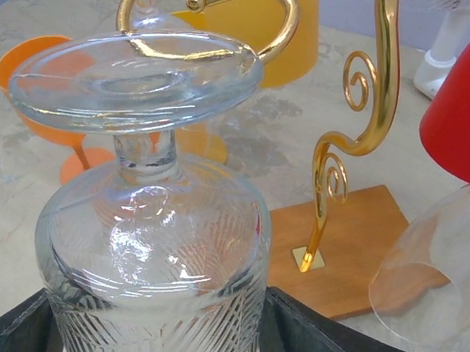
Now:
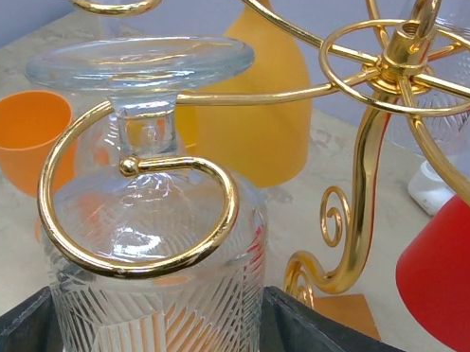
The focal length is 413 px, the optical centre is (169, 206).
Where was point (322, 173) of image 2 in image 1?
[327, 82]
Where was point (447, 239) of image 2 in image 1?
[467, 83]
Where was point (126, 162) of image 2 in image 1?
out of view
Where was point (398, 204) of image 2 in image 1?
[406, 100]
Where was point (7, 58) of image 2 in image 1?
out of view
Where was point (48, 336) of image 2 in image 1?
on the gripper
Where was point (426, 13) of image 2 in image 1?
out of view
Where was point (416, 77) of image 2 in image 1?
out of view
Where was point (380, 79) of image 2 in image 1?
out of view
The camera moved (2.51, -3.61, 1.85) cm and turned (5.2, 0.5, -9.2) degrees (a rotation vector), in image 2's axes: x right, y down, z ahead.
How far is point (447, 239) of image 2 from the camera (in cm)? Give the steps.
Same point in image 1: (467, 83)
Lens distortion: too large to triangulate
Depth: about 20.1 cm
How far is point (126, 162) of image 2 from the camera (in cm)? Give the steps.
Same point in image 1: out of view, so can't triangulate
Depth: about 10.2 cm
